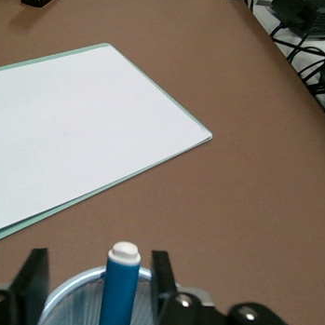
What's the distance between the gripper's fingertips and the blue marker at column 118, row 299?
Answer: around 15 mm
